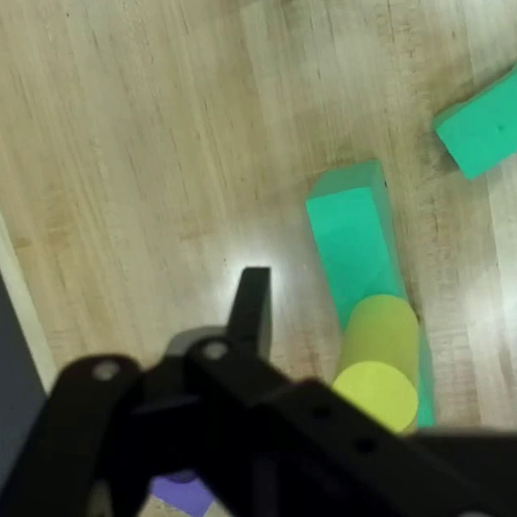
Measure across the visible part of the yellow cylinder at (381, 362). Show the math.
Real span ≈ 3.6 cm
Edges: (339, 362), (418, 363)
Span in the image = sqrt((418 - 339)^2 + (363 - 362)^2) = 79 px
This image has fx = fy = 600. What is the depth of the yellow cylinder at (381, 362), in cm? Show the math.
Distance from the camera = focal length * real span / span in the image = 600 * 3.6 / 79 = 27.3 cm
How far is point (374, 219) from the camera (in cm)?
31.4
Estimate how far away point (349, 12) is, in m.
0.360
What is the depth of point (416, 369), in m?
0.270
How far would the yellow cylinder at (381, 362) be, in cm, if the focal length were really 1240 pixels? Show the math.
Distance from the camera = focal length * real span / span in the image = 1240 * 3.6 / 79 = 56.5 cm
